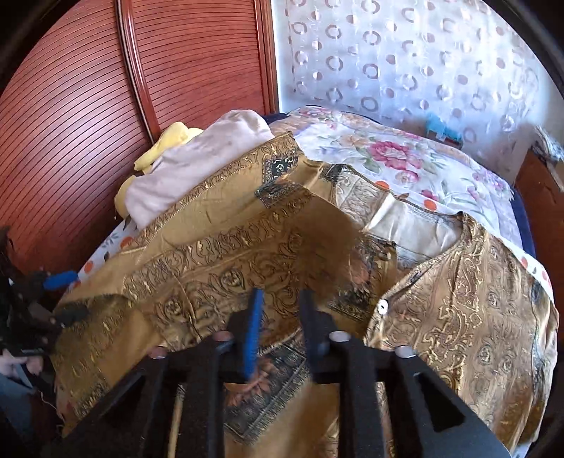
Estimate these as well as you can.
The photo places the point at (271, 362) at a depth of twelve centimetres.
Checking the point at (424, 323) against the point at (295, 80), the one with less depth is the point at (424, 323).
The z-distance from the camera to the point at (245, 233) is nineteen centimetres.
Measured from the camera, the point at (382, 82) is one hundred twenty-five centimetres away.
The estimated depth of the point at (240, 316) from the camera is nine centimetres.
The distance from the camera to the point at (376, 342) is twelve centimetres.
